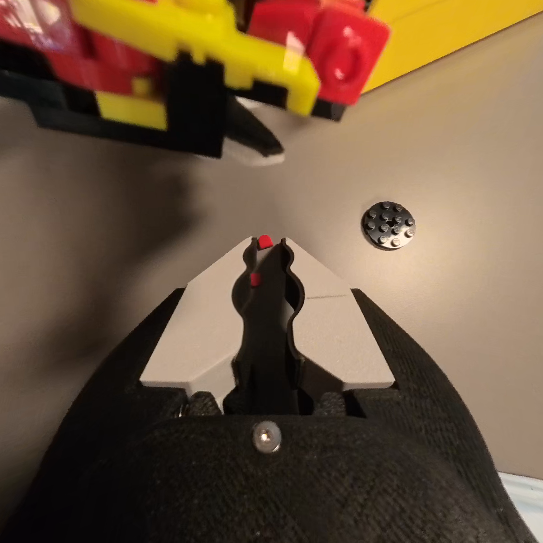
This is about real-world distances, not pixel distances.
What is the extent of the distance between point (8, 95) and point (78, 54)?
11mm

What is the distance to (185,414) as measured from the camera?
6.3 cm

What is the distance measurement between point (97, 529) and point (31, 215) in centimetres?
18.3

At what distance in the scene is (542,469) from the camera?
0.419ft

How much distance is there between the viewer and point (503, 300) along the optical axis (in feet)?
0.49

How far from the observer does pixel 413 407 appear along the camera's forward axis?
6.0cm

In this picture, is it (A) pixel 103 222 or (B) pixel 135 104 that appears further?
(A) pixel 103 222

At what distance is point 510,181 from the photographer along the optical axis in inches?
6.73

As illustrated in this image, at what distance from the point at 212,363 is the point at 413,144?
0.647ft

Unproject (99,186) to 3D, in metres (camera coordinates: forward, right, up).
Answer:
(0.161, -0.112, 0.056)

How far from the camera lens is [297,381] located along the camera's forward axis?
3.00 inches

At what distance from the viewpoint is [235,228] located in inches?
6.17

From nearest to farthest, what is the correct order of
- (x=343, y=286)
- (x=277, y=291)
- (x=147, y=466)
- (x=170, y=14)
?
(x=170, y=14) < (x=147, y=466) < (x=343, y=286) < (x=277, y=291)

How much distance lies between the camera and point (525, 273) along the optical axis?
0.15 meters

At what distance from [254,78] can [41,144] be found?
0.22m

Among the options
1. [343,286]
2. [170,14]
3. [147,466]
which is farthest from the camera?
[343,286]

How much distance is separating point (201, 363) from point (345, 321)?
46 mm

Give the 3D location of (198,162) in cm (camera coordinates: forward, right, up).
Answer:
(16.8, -5.0, 7.4)

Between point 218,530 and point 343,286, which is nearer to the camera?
point 218,530

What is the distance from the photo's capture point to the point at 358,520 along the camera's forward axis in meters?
0.04

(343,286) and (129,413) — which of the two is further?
(343,286)

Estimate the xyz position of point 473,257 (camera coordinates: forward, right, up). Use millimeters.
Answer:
(156, 125, 9)

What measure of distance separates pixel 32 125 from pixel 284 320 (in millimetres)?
220
